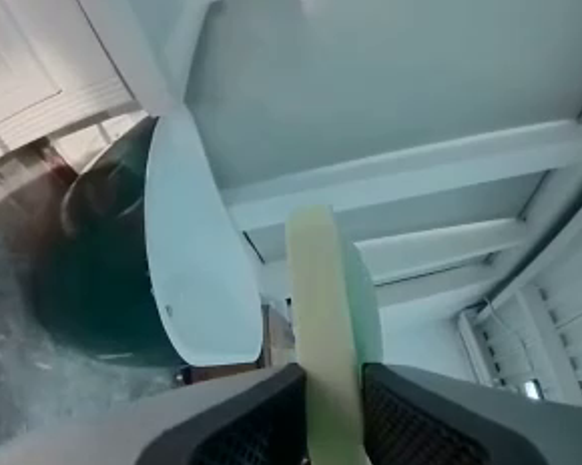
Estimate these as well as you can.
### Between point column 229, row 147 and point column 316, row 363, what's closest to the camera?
point column 316, row 363

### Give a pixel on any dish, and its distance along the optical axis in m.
column 324, row 331, 0.11 metres

